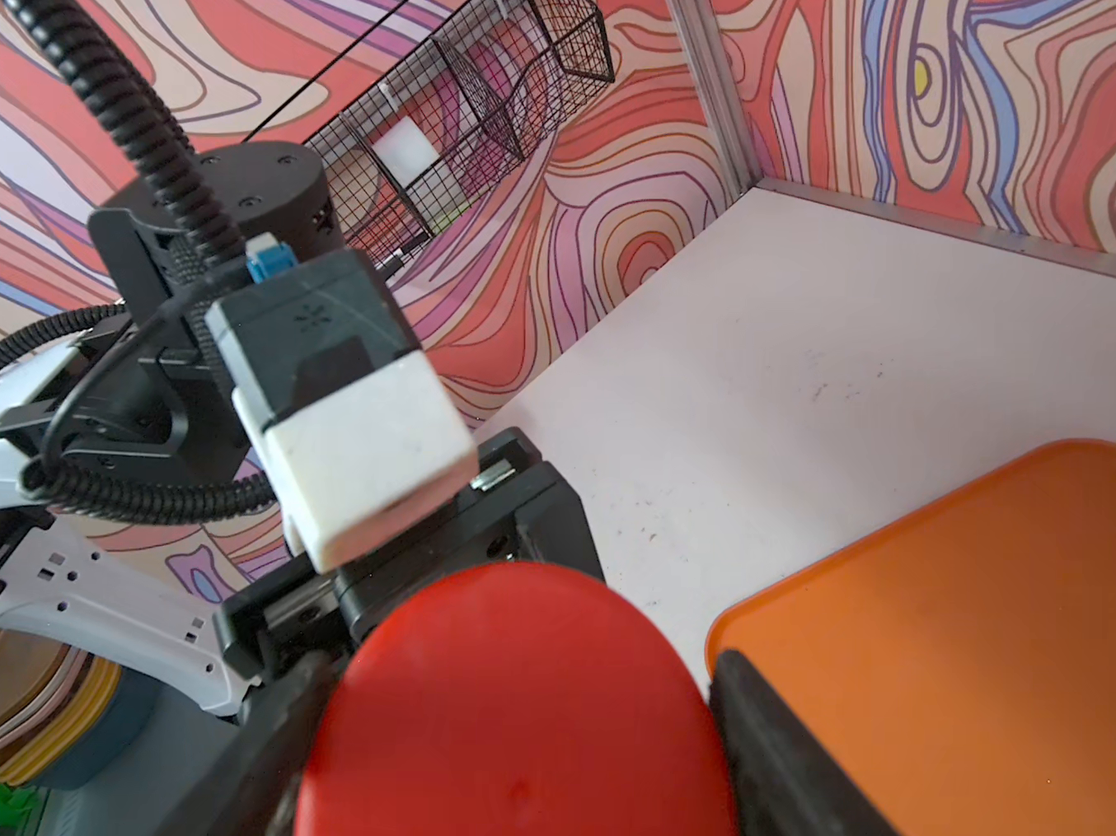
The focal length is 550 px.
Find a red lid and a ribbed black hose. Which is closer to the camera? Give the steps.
Red lid: pixel (518, 734), depth ≈ 7.7 cm
Ribbed black hose: pixel (7, 357), depth ≈ 26.7 cm
Comparison: 7.7 < 26.7
Answer: red lid
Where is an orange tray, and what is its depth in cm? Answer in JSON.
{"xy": [1062, 665], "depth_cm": 32.3}
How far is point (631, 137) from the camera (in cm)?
76.8
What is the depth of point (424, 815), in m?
0.07
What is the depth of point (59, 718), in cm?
64.1
